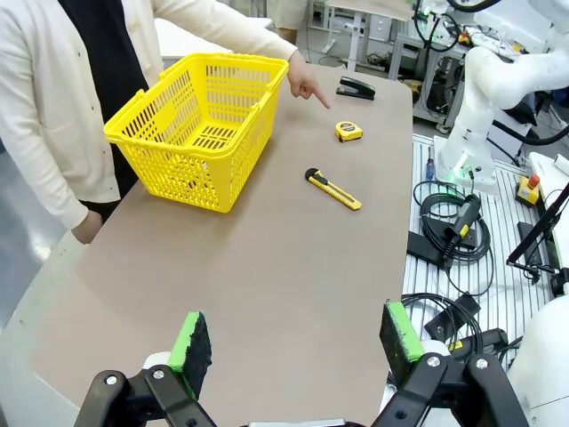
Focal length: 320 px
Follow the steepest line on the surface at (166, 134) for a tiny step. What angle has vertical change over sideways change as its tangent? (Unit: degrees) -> 84
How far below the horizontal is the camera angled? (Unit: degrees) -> 50
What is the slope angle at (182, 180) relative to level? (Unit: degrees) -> 81
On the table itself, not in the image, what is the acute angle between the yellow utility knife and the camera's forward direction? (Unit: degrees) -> 45
